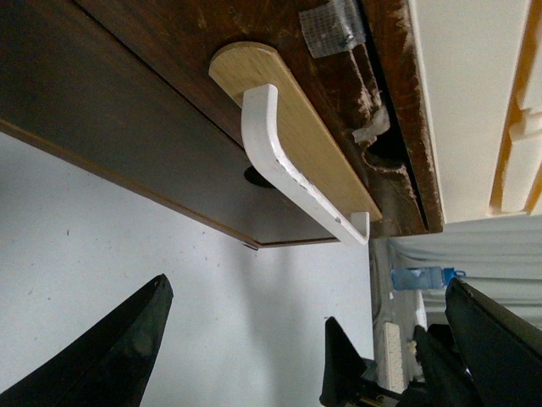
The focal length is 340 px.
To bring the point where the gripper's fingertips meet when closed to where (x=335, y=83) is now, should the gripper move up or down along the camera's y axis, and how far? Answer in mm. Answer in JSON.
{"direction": "up", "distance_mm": 70}

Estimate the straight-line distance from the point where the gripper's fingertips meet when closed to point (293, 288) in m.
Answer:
0.378

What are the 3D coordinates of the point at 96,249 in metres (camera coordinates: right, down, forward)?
(-0.119, 0.028, 0.230)

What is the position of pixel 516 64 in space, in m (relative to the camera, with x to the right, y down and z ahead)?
(0.092, -0.054, 0.126)

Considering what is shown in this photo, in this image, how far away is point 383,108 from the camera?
0.482ft

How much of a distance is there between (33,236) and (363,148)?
0.195 m

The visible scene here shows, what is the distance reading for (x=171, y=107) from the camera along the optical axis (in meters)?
0.154

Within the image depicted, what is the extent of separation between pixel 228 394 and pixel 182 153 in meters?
0.249

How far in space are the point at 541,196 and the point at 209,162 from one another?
226mm

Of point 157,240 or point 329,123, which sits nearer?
point 329,123

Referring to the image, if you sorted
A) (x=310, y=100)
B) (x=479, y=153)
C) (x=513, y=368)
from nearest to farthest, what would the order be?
(x=513, y=368)
(x=310, y=100)
(x=479, y=153)

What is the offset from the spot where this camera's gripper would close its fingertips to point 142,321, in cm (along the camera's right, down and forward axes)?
(-4.0, 0.7, -1.9)

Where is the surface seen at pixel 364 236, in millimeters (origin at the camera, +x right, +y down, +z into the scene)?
(68, 20, 246)

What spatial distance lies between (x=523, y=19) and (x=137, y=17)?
0.125 metres

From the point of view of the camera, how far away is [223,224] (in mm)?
336

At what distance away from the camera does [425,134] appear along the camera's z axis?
162 mm

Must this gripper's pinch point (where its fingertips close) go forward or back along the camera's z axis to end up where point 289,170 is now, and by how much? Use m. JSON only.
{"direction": "forward", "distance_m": 0.033}

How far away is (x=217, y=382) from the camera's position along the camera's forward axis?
0.315m

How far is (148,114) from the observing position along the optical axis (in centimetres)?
16.1

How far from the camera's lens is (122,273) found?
244mm

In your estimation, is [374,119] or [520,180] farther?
[520,180]

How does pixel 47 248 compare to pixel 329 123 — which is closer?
pixel 329 123

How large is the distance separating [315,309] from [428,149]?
39.1 centimetres

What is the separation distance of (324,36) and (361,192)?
0.436 ft

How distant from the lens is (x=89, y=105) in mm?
157

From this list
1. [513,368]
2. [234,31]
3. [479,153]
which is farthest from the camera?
[479,153]

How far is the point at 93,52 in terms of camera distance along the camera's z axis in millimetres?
125
